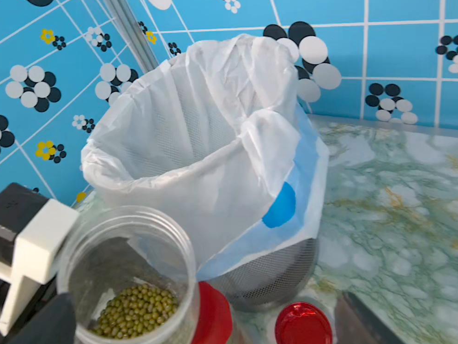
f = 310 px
Q1. Would the white bag at <193, 144> take up less room on the table than the red lid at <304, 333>?
A1. no

Q2. Which would more easily pass through a narrow gap, the red lid or the white bag at <193, 144>?
A2. the red lid

Q3. Counting pixel columns from the left edge, does the red lid come before the middle column?
A3. no

Q4. If the red lid slid sideways at a constant speed, which way, right or left, would get it out of the photo sooner?
A4. right

